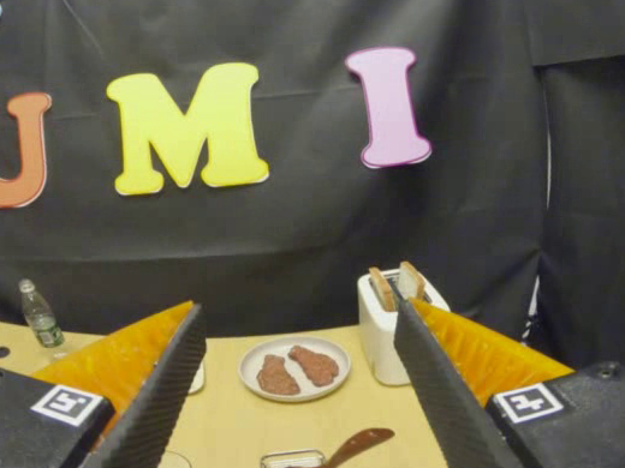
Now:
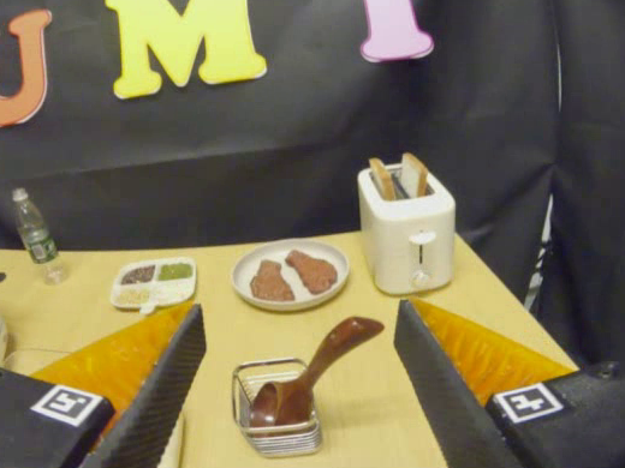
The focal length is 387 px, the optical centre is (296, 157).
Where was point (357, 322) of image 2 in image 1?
[372, 432]
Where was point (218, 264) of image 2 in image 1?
[224, 357]
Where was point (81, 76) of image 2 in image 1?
[81, 167]
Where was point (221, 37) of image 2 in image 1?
[224, 139]
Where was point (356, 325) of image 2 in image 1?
[371, 434]
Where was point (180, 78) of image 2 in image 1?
[183, 179]
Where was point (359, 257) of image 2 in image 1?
[359, 352]
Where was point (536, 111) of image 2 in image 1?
[525, 202]
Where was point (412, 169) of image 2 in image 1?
[410, 278]
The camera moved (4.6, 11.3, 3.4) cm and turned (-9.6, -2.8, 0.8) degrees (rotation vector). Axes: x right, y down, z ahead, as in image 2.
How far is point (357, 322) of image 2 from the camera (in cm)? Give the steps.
In image 1: (372, 432)
Lens distortion: too large to triangulate
Depth by eye ≈ 29.3 cm
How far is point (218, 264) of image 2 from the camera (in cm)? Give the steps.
In image 1: (224, 357)
Lens distortion: too large to triangulate
Depth by eye ≈ 71.1 cm
